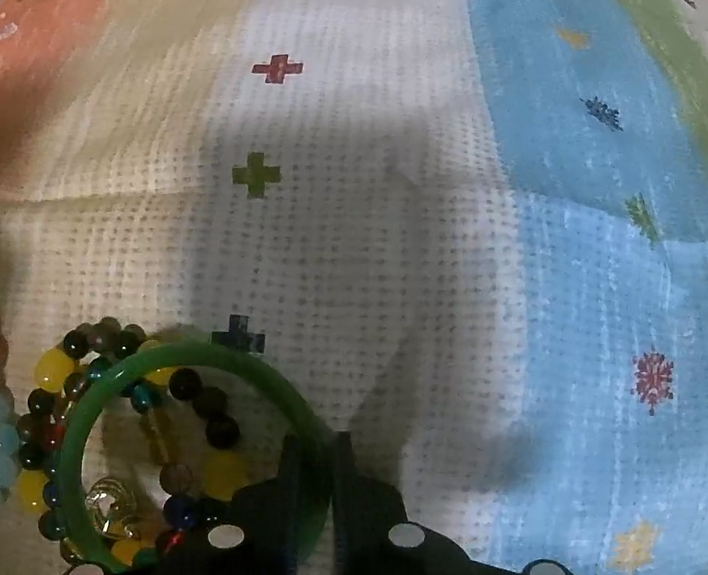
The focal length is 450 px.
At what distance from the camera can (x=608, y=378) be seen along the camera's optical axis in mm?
125

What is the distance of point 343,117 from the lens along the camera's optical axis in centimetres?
15.4

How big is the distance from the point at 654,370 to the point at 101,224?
19.5 cm

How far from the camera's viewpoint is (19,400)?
0.376ft

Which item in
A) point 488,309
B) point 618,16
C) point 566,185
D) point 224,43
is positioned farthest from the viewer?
point 618,16

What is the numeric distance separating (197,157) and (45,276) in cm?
6.8

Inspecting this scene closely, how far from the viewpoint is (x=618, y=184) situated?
0.498ft

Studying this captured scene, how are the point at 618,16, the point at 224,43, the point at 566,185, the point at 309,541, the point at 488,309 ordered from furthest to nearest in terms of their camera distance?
the point at 618,16 > the point at 224,43 > the point at 566,185 > the point at 488,309 > the point at 309,541

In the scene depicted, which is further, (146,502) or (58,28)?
(58,28)

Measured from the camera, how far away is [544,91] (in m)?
0.17

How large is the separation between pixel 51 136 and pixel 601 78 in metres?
0.25

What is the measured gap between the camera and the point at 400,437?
0.377 ft

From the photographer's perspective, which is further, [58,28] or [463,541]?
[58,28]

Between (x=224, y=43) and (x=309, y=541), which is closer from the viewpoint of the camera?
(x=309, y=541)

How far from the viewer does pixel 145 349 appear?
11.8cm

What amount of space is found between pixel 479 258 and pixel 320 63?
102mm

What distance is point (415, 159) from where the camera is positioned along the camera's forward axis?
0.15 m

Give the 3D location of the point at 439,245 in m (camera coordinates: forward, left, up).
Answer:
(0.133, -0.025, 0.013)

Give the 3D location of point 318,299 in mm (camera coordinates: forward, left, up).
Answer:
(130, 10, -3)

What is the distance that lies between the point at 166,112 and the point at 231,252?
2.81 inches

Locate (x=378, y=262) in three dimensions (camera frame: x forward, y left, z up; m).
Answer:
(0.133, -0.007, 0.007)

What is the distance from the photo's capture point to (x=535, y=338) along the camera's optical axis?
126mm

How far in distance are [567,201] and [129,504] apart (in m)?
0.17
